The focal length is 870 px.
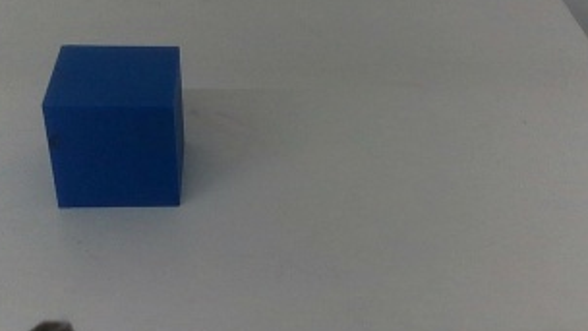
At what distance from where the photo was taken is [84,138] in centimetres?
36.1

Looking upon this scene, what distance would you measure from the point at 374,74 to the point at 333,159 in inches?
3.53

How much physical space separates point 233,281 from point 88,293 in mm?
56

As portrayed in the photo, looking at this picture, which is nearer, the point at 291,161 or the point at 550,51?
the point at 291,161

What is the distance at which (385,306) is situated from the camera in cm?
34.0

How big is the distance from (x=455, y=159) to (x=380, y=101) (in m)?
0.062

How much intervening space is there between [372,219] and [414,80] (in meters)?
0.132

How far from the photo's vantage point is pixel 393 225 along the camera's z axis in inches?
15.07

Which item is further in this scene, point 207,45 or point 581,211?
point 207,45

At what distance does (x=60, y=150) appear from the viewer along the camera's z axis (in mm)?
364

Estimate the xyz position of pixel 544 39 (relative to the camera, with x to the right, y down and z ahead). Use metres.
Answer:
(0.156, -0.078, 0.542)

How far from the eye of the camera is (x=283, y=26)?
539mm

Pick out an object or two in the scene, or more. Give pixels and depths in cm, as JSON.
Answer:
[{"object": "blue cube", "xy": [113, 124], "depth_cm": 35.8}]

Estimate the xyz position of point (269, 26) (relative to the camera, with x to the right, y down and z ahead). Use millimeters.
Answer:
(-15, -86, 538)

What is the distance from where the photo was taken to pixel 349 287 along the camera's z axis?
0.349 meters

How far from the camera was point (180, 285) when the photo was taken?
1.136 ft

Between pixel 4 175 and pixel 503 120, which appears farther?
pixel 503 120

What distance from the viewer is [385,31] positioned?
1.776 feet
